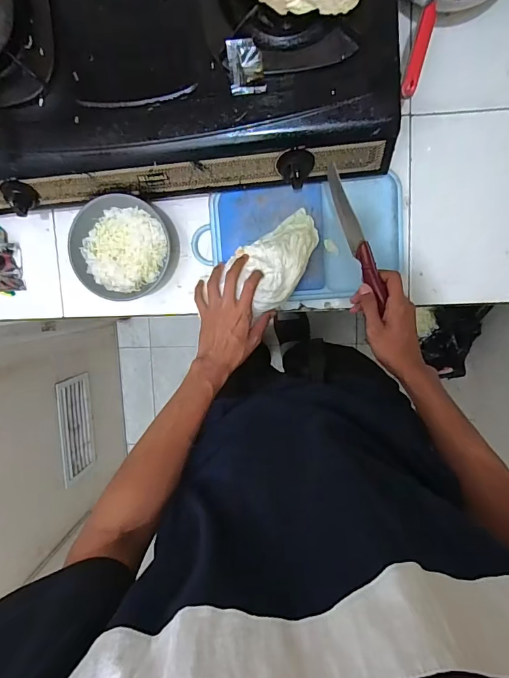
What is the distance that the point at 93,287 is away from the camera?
0.64 metres

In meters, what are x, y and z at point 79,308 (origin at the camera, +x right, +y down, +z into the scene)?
(-0.323, -0.056, 0.737)

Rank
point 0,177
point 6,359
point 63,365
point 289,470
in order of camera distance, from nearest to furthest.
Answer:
point 289,470 → point 0,177 → point 6,359 → point 63,365

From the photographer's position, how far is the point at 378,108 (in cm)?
52.2

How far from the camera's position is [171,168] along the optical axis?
0.58 metres

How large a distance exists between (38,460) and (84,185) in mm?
786

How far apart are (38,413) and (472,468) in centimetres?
103.2

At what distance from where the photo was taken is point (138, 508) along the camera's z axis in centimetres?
39.5

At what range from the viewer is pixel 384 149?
55.8 centimetres

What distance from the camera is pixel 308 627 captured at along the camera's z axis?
23.3 centimetres

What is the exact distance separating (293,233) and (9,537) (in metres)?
0.98

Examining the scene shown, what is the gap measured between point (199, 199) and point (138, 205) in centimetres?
10.6

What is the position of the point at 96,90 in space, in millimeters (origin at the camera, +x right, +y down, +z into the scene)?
(-215, -339, 544)

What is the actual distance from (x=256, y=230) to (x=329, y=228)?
0.12m

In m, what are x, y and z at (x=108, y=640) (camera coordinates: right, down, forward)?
(-0.090, 0.187, 0.247)

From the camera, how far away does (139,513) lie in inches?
15.50

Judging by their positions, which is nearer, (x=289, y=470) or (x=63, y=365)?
(x=289, y=470)

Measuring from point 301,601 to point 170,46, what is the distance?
0.64 meters

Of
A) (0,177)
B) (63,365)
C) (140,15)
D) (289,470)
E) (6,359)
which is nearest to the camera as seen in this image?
(289,470)

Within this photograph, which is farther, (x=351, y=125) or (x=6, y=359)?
(x=6, y=359)

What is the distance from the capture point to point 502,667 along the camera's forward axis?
0.19 meters

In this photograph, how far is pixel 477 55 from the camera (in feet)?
2.10

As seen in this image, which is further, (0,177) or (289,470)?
(0,177)
